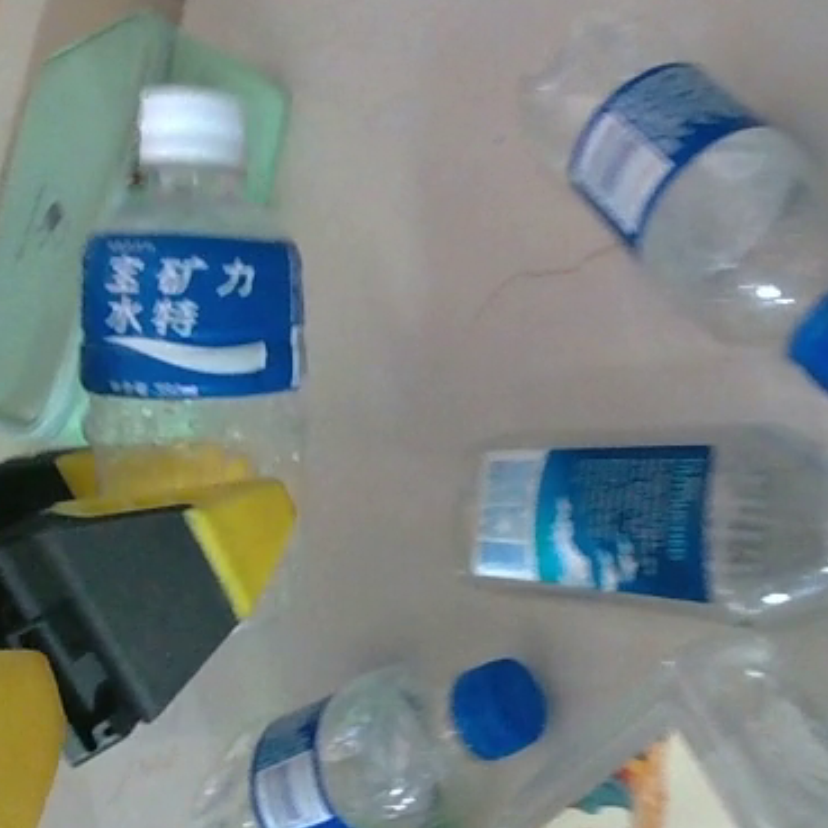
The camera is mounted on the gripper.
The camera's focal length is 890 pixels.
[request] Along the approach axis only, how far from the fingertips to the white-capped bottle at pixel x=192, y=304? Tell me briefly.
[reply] Roughly 6.2 inches ahead of the tips.
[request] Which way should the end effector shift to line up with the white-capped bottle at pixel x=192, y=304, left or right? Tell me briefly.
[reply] Left, judging by the image.
